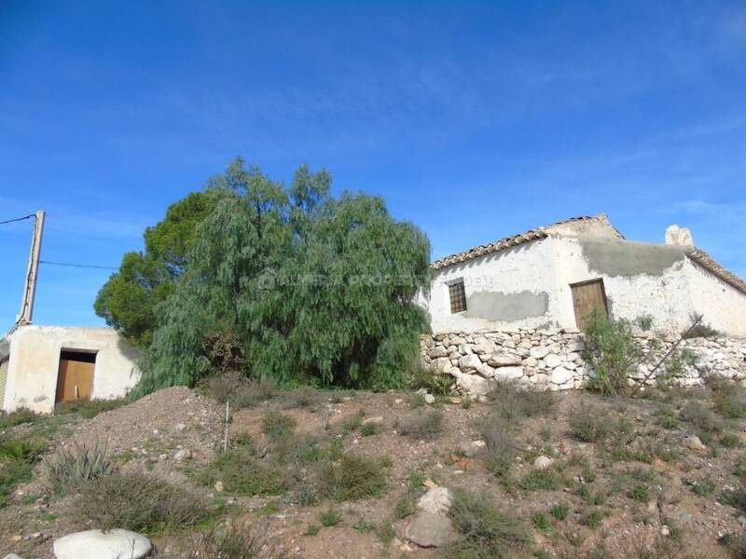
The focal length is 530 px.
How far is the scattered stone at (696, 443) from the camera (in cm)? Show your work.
Endpoints: (684, 441), (705, 445)
Physical size ≈ 35.8 cm
Size in the image = √((705 − 684)² + (445 − 441)²) = 21 px
Depth = focal length × physical size ÷ size in the image = 530 × 35.8 ÷ 21 = 903.5 cm
